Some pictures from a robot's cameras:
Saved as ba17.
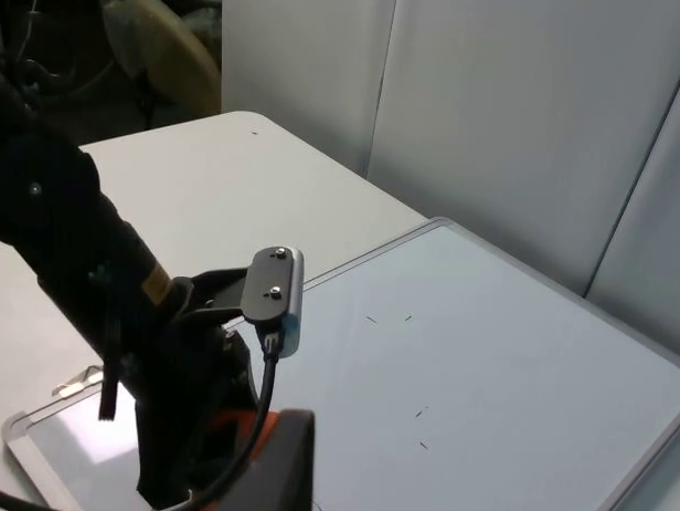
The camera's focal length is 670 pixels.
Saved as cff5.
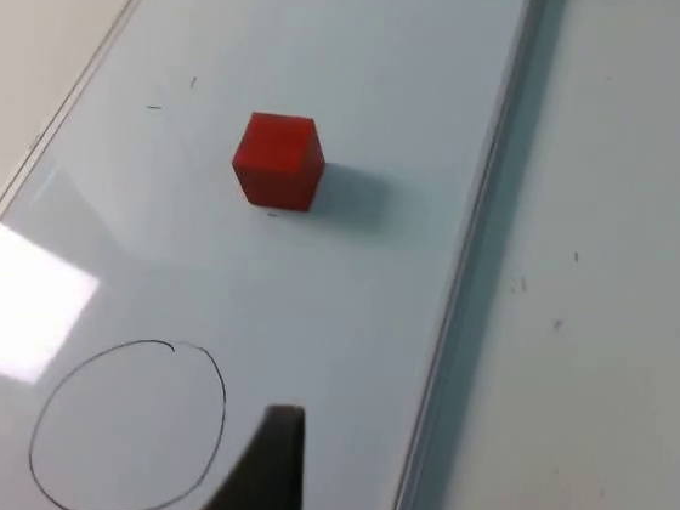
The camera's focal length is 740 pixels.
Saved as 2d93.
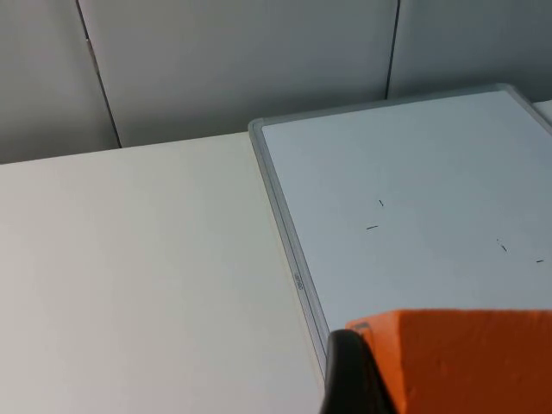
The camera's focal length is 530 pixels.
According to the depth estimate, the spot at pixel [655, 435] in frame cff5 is 433 millimetres from the camera.
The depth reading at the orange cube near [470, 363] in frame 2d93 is 93 millimetres.
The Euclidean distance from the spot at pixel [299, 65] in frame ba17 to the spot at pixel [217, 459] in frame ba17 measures 841 millimetres.
